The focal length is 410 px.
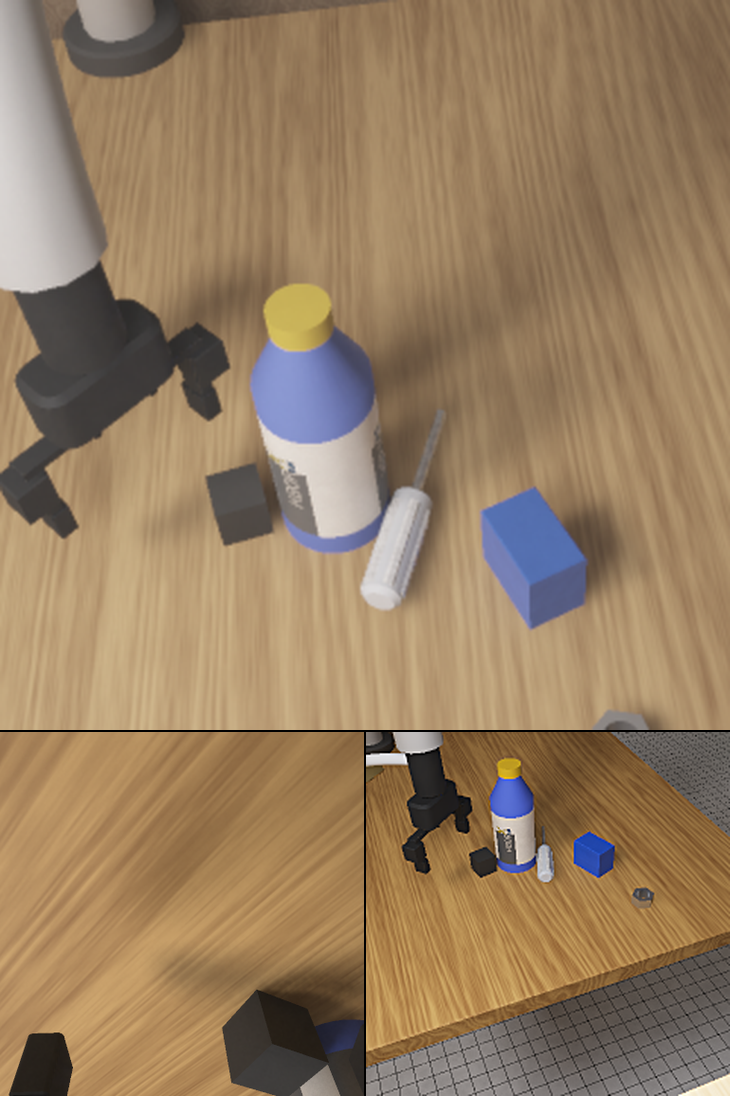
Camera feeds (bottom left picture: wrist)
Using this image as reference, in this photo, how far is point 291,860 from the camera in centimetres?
13.6

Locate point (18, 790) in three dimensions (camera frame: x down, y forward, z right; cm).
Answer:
(-3.6, 11.7, -4.8)

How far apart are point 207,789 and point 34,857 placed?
5.9 centimetres

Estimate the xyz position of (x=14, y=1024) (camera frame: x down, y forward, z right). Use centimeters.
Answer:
(4.8, 17.6, -7.4)

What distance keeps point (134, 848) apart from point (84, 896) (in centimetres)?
2.6

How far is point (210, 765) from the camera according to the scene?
0.383ft

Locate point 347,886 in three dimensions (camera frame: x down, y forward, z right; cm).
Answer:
(-1.0, 14.4, 5.8)

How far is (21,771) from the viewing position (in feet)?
0.375

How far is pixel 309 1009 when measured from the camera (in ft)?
0.592

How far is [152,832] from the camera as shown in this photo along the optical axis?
12.8 cm

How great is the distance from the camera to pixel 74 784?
0.386 feet

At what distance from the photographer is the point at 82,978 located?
16.2cm

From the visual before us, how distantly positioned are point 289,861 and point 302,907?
0.021 metres

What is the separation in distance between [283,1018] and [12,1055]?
0.411ft

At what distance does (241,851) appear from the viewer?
0.133 metres

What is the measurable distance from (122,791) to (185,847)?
2.6 cm

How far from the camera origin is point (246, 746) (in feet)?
0.376
